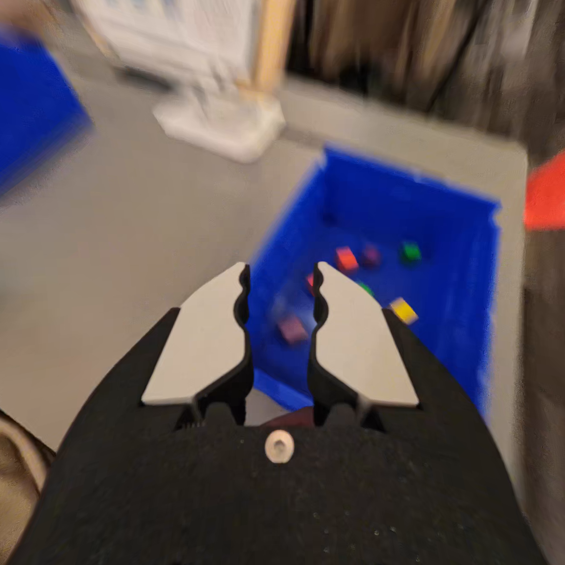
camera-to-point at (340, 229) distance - 0.378 m
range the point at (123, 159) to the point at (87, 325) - 0.320 m
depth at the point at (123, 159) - 0.445 m
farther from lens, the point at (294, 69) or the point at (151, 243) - The point at (294, 69)
